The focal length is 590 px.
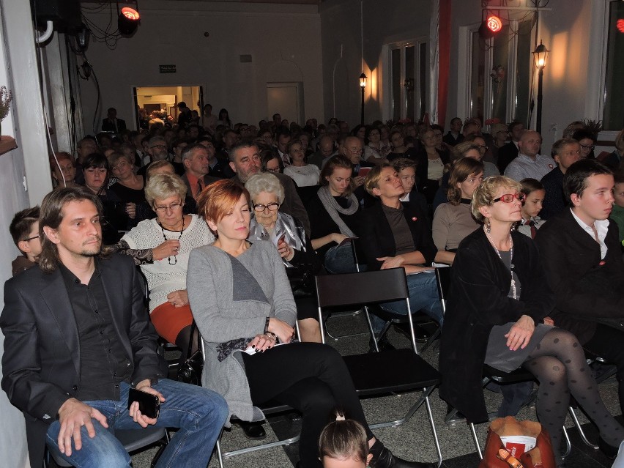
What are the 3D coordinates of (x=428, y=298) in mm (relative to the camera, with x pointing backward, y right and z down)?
(-3750, 743, 410)

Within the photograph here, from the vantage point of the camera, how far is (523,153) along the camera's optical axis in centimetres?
625

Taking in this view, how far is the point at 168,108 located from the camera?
740 inches

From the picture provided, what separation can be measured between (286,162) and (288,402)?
20.3ft

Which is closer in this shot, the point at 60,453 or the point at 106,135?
the point at 60,453

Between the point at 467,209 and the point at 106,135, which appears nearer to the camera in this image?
the point at 467,209

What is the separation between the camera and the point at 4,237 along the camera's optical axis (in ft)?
8.54

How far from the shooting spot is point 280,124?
14.7 meters

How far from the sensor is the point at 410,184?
4730mm

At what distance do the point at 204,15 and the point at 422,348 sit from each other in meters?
15.8

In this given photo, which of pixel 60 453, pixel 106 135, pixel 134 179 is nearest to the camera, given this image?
pixel 60 453

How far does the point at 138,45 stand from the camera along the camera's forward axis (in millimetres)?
16797

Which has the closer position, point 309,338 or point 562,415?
point 562,415

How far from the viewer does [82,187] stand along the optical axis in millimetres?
2475

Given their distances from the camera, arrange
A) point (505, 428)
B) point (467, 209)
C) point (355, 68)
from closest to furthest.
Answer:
1. point (505, 428)
2. point (467, 209)
3. point (355, 68)

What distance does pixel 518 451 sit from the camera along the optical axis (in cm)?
257

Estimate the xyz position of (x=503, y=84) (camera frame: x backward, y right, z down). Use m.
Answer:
(-11.38, 3.70, -2.89)

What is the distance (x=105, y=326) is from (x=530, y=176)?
4.86 meters

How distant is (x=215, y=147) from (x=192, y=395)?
29.0 ft

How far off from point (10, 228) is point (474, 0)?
10755mm

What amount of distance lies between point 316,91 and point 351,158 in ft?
39.8

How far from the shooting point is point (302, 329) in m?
3.39

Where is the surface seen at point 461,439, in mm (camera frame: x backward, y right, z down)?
(-3084, 780, 1077)
